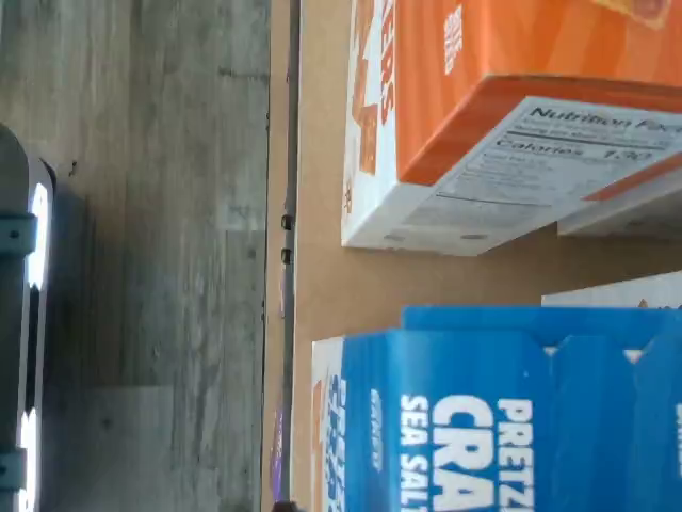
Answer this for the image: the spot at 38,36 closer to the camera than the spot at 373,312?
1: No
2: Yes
1: No
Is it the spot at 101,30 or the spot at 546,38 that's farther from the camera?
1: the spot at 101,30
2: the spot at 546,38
1: the spot at 101,30
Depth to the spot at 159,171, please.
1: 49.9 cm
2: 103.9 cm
2: 103.9 cm
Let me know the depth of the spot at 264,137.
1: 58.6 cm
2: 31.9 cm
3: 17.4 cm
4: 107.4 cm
4: 107.4 cm
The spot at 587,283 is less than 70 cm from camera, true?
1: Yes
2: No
1: Yes
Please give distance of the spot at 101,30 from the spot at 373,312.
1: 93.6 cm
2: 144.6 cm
1: 93.6 cm
